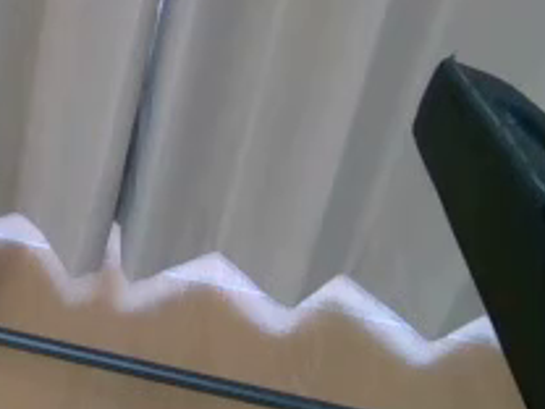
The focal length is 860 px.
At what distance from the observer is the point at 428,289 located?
112.2 cm

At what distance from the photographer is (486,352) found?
47.51 inches

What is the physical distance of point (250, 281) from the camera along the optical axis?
114.7 cm

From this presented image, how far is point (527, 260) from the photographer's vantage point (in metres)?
0.181

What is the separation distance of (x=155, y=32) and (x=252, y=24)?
10.5 cm

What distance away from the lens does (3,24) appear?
0.920 metres

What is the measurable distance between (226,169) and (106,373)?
0.283 meters

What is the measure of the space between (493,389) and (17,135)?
661 millimetres

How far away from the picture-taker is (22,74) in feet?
3.199

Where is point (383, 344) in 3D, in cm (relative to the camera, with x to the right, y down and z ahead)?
(13.4, 17.5, 117.9)

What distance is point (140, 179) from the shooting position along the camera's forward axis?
1.022 meters

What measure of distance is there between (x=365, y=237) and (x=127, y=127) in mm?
330

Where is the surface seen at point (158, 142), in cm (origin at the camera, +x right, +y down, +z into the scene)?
(-12.7, -7.1, 98.5)

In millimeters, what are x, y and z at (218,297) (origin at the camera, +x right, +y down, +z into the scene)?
(-71, 120, 1160)

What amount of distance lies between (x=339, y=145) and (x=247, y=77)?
125 mm

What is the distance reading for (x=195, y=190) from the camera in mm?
1063

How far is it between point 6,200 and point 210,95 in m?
0.319

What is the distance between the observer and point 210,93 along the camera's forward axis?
0.974 metres
